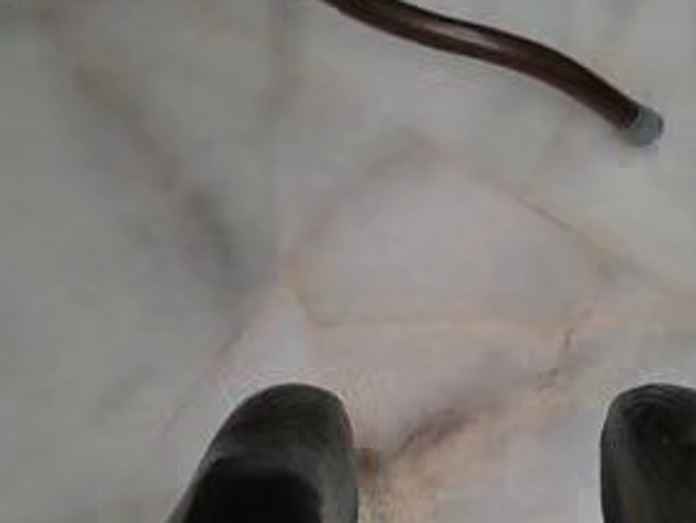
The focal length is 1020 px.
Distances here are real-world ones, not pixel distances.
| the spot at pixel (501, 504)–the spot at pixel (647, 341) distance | 15.5 cm. |
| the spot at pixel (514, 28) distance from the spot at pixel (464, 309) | 23.8 cm. |
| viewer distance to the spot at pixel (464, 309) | 72.2 cm. |
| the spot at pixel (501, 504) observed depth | 67.1 cm. |
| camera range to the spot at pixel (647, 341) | 70.6 cm. |
